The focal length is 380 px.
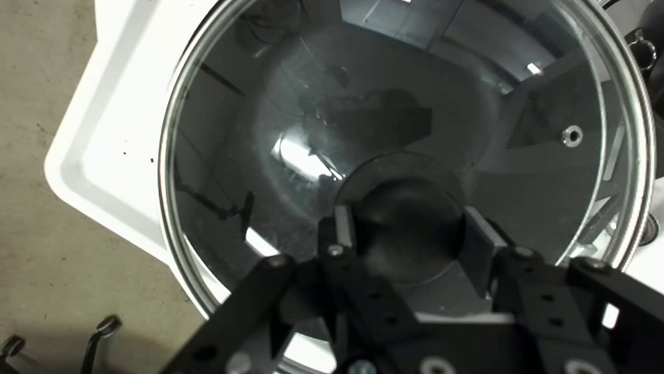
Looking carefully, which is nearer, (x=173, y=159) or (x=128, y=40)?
(x=173, y=159)

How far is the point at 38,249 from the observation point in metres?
1.289

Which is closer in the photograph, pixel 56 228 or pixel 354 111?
pixel 354 111

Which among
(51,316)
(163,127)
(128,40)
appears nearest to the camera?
(163,127)

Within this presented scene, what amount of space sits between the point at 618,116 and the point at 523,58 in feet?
0.187

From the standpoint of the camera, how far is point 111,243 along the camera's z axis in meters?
1.256

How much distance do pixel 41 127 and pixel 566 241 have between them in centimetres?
139.2

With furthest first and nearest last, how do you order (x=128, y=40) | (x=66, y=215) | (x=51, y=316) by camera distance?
(x=51, y=316), (x=66, y=215), (x=128, y=40)

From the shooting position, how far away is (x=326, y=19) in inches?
8.17

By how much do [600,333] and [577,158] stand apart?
0.119m

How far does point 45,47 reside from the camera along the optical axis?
3.513 feet

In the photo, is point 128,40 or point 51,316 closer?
point 128,40

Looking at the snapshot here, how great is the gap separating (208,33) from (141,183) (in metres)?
0.217

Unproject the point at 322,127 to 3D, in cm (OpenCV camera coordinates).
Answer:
(-0.5, -3.5, 21.6)

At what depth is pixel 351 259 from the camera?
0.397 ft

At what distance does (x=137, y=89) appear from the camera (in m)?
0.335

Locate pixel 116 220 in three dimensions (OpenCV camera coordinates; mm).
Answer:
(-205, 31, 363)

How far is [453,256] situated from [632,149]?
124 millimetres

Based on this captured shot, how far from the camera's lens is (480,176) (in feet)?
0.705

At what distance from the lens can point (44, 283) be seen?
1330 millimetres

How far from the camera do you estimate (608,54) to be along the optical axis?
0.637 feet

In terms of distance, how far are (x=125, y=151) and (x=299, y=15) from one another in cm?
23.9

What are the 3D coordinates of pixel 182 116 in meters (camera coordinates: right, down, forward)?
(-0.084, -0.040, 0.215)
